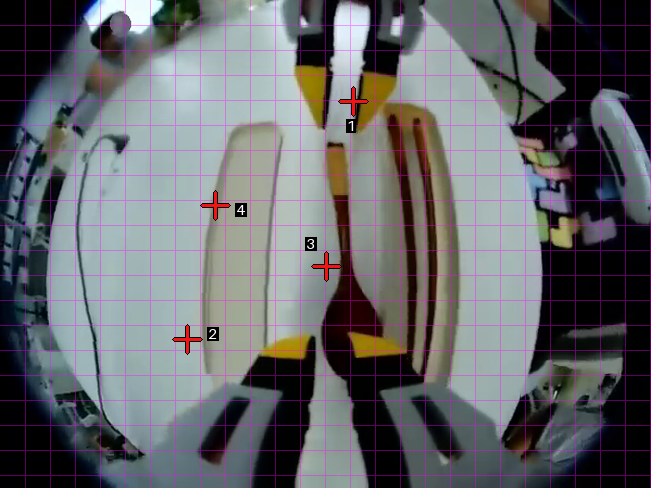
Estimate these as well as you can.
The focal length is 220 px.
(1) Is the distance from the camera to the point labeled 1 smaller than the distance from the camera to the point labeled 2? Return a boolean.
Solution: false
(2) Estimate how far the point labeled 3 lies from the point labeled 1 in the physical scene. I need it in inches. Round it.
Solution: That's roughly 7 inches.
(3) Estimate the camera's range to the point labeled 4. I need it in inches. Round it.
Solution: I'd say 7 inches.
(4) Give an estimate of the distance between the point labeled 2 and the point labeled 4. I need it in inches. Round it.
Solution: The distance is about 5 inches.
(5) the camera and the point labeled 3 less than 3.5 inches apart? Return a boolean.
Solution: false
